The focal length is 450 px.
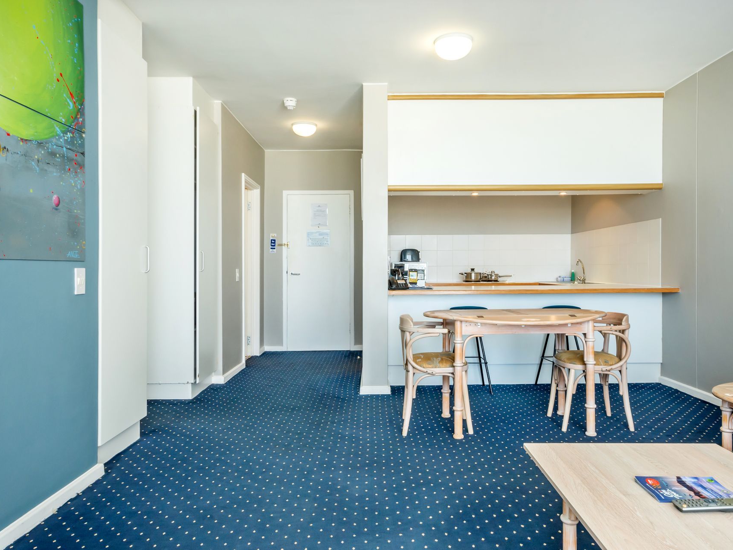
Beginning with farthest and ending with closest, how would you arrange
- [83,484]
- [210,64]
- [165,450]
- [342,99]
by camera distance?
1. [342,99]
2. [210,64]
3. [165,450]
4. [83,484]

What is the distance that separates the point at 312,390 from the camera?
14.0ft

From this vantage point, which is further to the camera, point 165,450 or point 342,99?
point 342,99

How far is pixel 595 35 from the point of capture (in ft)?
10.6

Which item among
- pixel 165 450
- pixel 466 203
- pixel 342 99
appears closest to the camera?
pixel 165 450

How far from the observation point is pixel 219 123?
14.9 ft

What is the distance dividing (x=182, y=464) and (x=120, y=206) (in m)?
1.57

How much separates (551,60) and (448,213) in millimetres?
2521

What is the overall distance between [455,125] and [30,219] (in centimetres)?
351

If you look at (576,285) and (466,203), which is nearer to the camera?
(576,285)

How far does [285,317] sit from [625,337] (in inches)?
171

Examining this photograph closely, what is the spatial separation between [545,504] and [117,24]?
360 centimetres

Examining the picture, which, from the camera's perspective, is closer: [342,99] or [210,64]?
[210,64]

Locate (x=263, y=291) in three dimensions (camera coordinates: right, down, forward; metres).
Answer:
(-1.42, 0.22, 6.19)

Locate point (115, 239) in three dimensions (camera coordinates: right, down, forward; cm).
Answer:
(-145, -21, 262)

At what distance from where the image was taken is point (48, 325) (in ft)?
7.00

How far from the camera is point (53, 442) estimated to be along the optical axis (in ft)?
7.10

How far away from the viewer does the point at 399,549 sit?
1811 millimetres

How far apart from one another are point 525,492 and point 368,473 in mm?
836

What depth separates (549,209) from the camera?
5926 millimetres

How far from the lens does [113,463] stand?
2685 millimetres

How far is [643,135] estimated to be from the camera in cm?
429

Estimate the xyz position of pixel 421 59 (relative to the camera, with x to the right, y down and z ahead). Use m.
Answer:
(0.45, -1.75, 3.63)
